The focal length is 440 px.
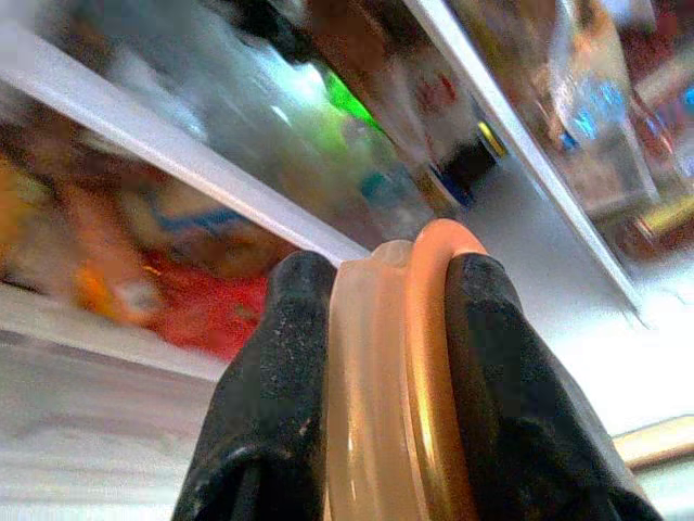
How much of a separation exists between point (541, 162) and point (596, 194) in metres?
0.098

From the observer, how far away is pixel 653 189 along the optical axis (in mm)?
345

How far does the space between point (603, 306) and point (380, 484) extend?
21.36 inches

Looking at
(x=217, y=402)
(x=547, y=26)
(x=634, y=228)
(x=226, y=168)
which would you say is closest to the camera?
(x=217, y=402)

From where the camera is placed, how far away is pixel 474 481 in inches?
2.48

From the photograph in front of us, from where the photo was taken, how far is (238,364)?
0.214ft

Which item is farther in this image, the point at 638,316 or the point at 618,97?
the point at 638,316

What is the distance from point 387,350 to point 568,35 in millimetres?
211

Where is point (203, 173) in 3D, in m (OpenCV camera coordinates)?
(-0.093, -0.053, 0.276)

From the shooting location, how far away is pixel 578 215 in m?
0.339

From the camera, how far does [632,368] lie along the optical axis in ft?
1.599

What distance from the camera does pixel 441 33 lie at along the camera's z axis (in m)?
0.201

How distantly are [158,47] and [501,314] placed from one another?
0.363 meters

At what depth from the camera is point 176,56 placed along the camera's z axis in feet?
1.156

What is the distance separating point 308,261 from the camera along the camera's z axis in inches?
3.80

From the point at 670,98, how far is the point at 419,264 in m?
0.304

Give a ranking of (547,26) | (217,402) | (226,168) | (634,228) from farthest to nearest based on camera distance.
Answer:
(634,228)
(226,168)
(547,26)
(217,402)

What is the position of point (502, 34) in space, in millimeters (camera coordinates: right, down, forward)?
(71, -105, 205)

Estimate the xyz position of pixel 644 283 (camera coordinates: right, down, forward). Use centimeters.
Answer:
(33.0, 2.9, 49.3)

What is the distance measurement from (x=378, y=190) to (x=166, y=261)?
0.729 ft

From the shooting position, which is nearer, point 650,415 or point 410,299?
point 410,299

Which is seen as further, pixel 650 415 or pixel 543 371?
pixel 650 415

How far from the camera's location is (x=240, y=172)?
0.980 ft
